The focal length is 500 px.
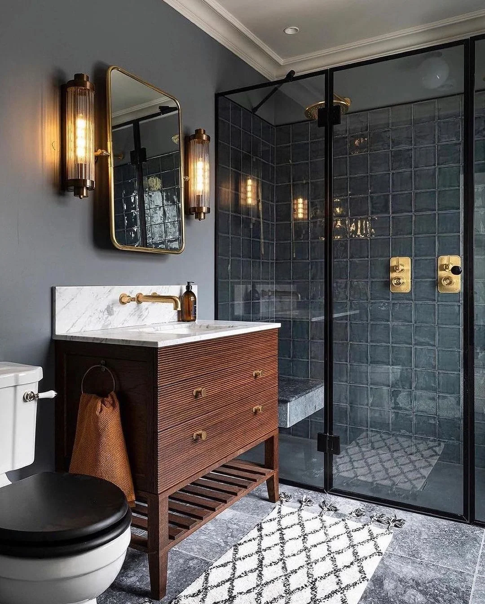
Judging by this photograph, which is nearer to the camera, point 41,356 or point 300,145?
point 41,356

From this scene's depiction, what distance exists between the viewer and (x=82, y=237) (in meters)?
2.09

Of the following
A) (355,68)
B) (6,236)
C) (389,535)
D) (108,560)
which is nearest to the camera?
(108,560)

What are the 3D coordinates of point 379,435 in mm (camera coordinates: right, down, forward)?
(680, 660, 2461)

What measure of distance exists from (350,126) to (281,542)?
78.2 inches

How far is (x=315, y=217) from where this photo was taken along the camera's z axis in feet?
8.63

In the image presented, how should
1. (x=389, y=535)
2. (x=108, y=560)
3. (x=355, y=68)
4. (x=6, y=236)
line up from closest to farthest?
1. (x=108, y=560)
2. (x=6, y=236)
3. (x=389, y=535)
4. (x=355, y=68)

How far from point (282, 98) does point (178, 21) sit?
673 mm

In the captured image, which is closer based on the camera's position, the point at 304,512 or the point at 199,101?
the point at 304,512

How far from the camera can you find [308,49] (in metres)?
3.15

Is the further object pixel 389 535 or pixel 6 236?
pixel 389 535

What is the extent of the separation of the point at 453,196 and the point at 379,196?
342mm

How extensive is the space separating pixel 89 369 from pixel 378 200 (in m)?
1.58

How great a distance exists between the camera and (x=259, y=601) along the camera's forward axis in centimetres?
167

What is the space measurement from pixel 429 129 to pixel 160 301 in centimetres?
150

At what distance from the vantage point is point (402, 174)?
2406 mm

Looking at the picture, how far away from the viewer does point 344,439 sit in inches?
101

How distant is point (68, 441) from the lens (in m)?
1.96

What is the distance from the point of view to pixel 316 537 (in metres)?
2.10

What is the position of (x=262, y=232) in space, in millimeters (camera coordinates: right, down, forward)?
(109, -390, 2771)

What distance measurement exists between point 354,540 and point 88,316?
4.79ft

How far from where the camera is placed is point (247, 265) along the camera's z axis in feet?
9.21

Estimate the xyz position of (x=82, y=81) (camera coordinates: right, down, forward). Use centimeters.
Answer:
(-62, -86, 193)
